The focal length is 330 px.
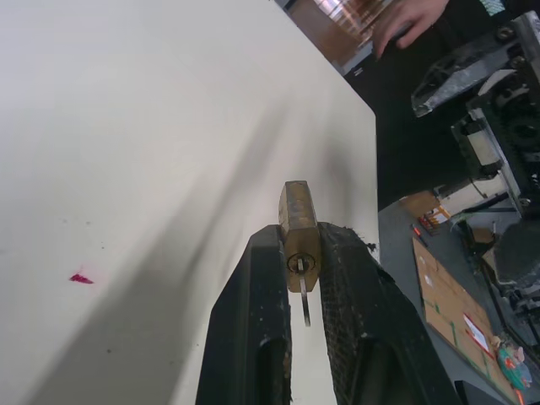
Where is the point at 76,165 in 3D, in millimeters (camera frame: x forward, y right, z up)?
(130, -76, 15)

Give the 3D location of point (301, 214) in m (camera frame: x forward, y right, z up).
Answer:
(0.098, 0.009, -0.003)

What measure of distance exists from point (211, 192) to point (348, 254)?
0.112m

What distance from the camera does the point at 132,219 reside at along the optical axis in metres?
0.136

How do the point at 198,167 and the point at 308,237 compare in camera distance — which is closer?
the point at 308,237

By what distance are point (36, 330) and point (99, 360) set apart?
0.067ft

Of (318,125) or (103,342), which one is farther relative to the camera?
(318,125)

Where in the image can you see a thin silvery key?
[303,305]

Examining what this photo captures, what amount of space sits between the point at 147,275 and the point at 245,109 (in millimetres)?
156

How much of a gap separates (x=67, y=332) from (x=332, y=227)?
86 mm

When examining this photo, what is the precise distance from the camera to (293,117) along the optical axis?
0.295 meters

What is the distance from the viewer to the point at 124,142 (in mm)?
152

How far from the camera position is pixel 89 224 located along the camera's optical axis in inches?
4.80

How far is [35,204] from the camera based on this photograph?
11.2 centimetres

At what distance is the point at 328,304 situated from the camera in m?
0.081

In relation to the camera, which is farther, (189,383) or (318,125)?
(318,125)

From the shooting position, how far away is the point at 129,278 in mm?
122

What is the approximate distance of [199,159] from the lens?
0.184 metres
